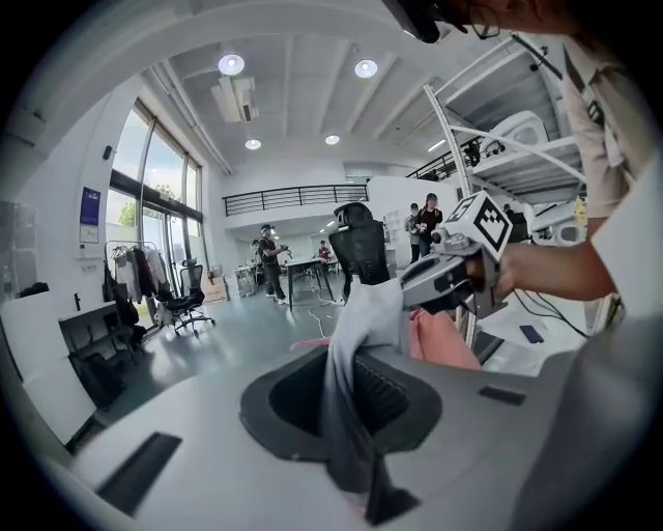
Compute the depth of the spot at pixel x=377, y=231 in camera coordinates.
About 95.5 centimetres.
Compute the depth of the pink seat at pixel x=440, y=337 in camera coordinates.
About 49.6 centimetres.
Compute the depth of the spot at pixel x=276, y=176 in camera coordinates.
About 507.8 centimetres.
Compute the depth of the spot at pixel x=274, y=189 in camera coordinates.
About 513.6 centimetres.
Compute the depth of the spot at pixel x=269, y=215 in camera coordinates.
About 524.9 centimetres.
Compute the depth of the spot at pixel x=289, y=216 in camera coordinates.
About 540.8 centimetres.
